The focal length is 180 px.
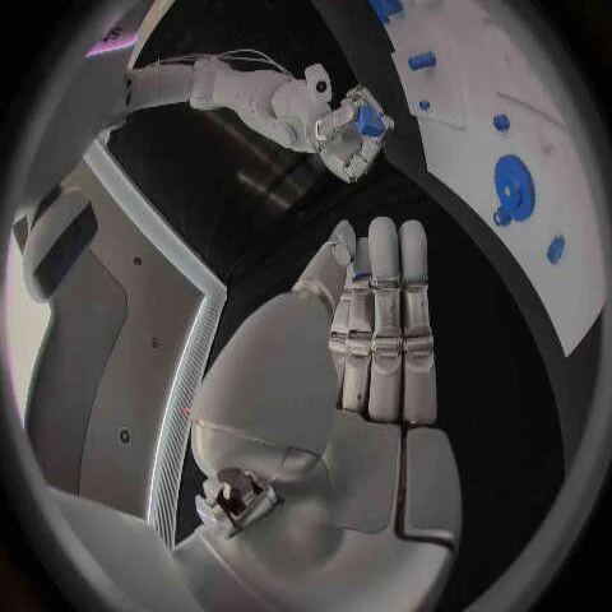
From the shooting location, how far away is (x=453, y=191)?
0.724 feet

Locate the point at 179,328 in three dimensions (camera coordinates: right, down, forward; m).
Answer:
(-1.067, 0.146, 1.173)

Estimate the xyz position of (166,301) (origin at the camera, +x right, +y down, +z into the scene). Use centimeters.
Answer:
(-113.0, -2.8, 108.8)

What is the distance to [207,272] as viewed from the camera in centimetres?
134.3

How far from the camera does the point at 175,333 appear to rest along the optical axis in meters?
1.144

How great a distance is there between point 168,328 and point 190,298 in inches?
10.62

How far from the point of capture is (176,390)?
1.070 metres

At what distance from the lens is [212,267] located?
4.640 feet

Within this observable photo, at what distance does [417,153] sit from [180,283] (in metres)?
1.587

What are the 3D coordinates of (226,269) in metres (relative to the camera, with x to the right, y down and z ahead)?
(-0.789, -0.276, 1.516)

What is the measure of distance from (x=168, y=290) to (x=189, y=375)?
568mm

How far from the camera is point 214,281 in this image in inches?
55.28

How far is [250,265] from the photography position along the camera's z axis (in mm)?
1496

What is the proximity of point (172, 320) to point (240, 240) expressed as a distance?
780 mm

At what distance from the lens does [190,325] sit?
1255 millimetres

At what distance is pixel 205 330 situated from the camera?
1.312 m
